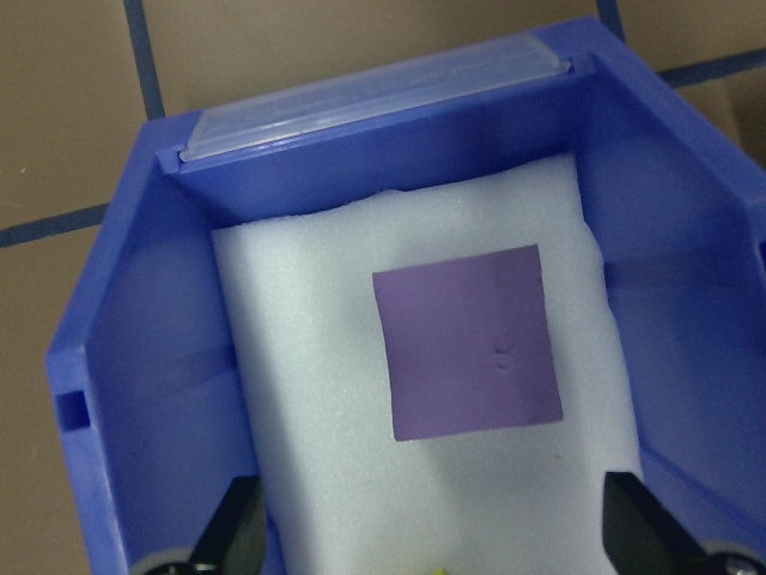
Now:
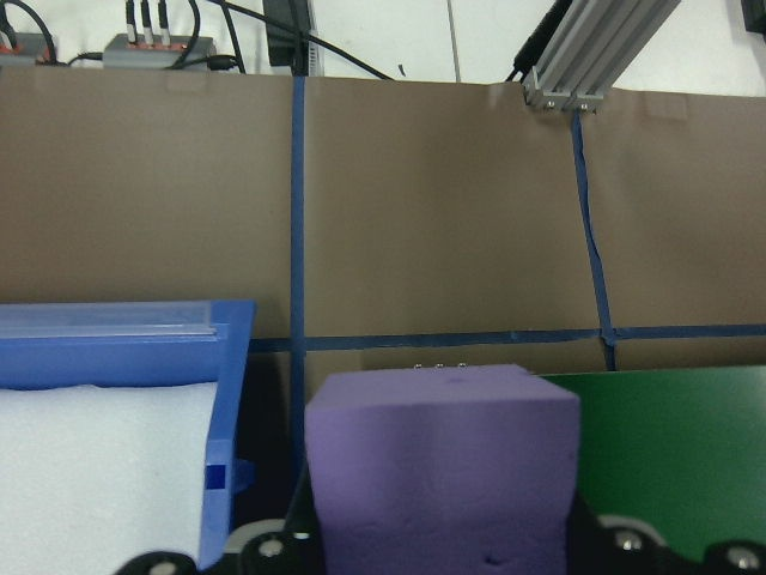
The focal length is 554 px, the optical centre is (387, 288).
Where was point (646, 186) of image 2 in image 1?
out of view
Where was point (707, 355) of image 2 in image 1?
out of view
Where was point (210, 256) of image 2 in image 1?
out of view
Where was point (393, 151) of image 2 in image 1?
out of view
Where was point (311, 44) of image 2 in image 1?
out of view
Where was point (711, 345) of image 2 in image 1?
out of view
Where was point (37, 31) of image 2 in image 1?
out of view
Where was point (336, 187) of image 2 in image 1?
out of view
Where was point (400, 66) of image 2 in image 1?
out of view
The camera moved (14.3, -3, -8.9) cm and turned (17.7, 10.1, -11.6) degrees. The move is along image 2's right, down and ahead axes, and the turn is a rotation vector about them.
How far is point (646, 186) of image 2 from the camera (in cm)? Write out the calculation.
Same point in image 1: out of view, so can't triangulate
Depth by eye: about 48.4 cm
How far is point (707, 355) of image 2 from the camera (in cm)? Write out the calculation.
Same point in image 1: out of view, so can't triangulate
Depth by eye: about 44.2 cm
